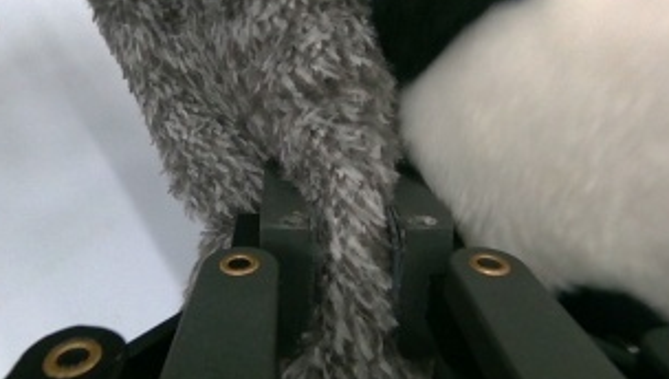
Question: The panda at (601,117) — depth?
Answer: 9.2 cm

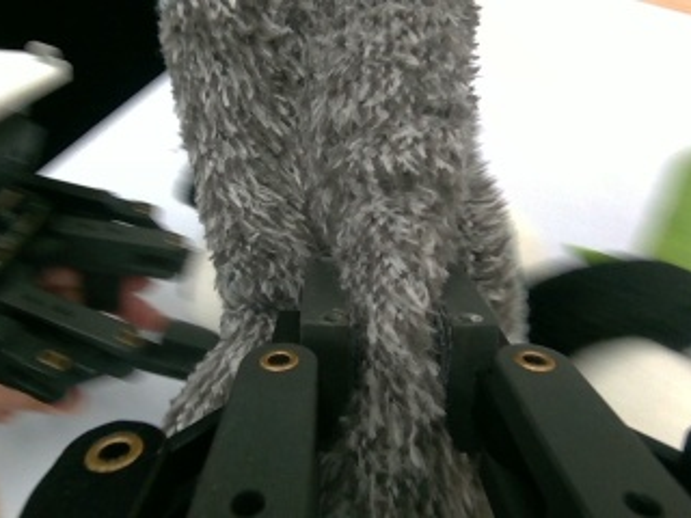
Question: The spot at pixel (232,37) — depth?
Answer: 9.1 cm

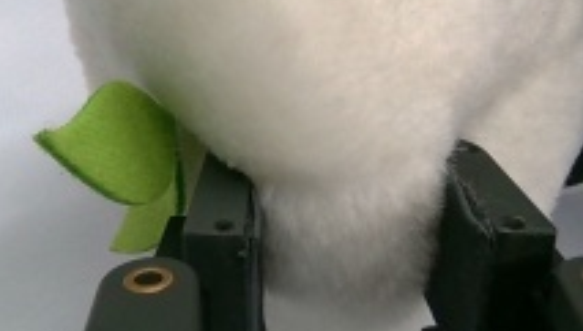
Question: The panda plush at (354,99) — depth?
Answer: 7.8 cm

